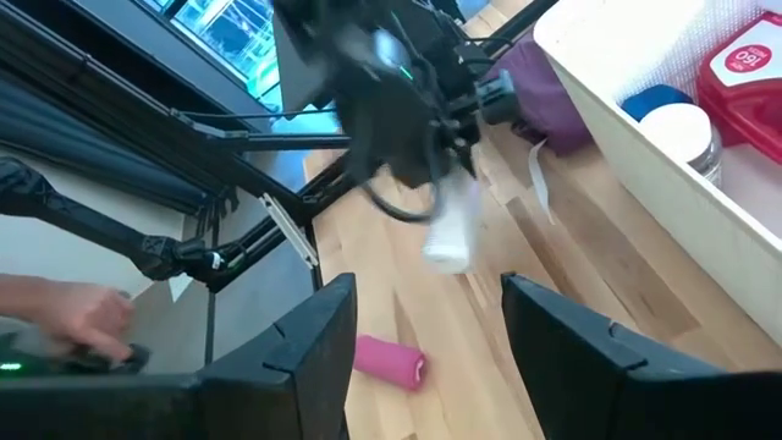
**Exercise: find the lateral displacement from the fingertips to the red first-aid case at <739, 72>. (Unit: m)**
Looks like 0.286 metres to the right.

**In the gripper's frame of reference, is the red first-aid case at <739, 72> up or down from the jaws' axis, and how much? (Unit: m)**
Move 0.059 metres up.

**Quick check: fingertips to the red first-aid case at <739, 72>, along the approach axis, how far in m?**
It's 0.268 metres.

